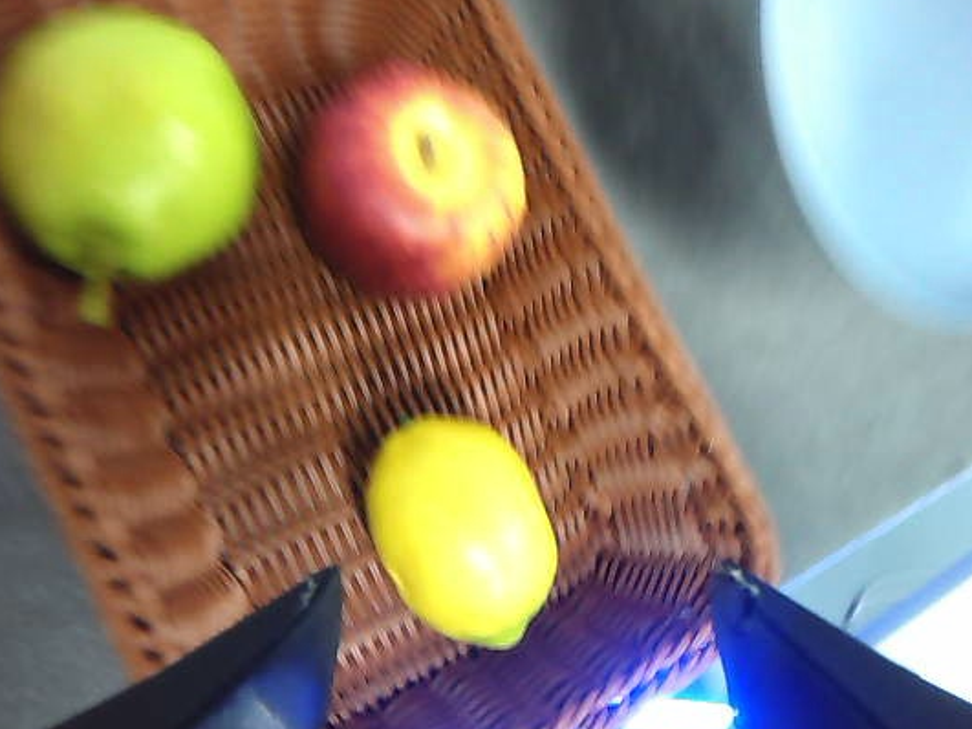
<question>If I poke the green fruit at column 123, row 156 on its left side, will it slide toward the centre of the photo?
1) no
2) yes</question>
<answer>2)</answer>
<question>To get the green fruit at column 123, row 156 more centred, should the arm rotate the camera a bit left?
1) no
2) yes</question>
<answer>2)</answer>
<question>Sorting detections by x descending, would the wicker basket at column 200, row 436 come after or before an object sitting exactly at the image centre?
1) before
2) after</question>
<answer>2)</answer>
<question>Sliding a ruler held flat across the picture from its bottom edge upward, which of the green fruit at column 123, row 156 or the lemon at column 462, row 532 does the ruler reach first?
1) the green fruit
2) the lemon</question>
<answer>2)</answer>
